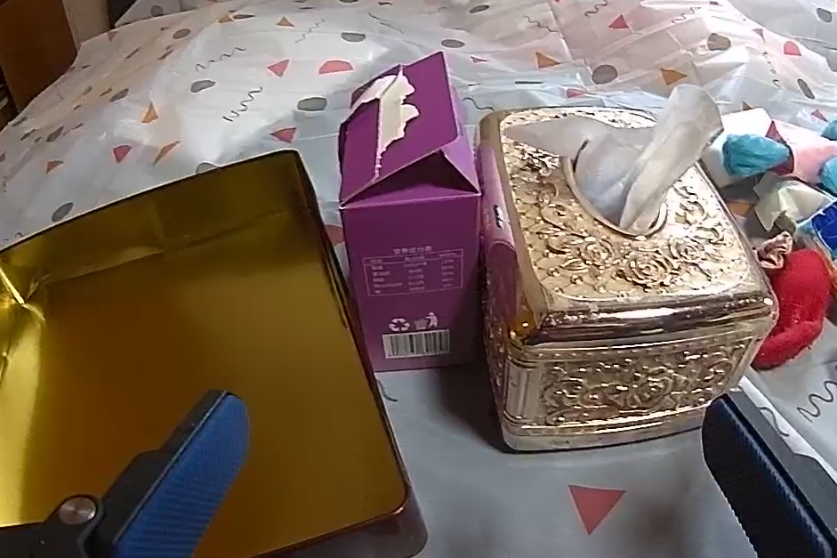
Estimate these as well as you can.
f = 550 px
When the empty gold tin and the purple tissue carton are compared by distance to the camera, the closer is the purple tissue carton.
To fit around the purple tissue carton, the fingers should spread 0.059 m.
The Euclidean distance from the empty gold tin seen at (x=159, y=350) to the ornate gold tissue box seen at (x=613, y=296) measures 0.279 m.
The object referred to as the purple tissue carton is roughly 0.161 m long.
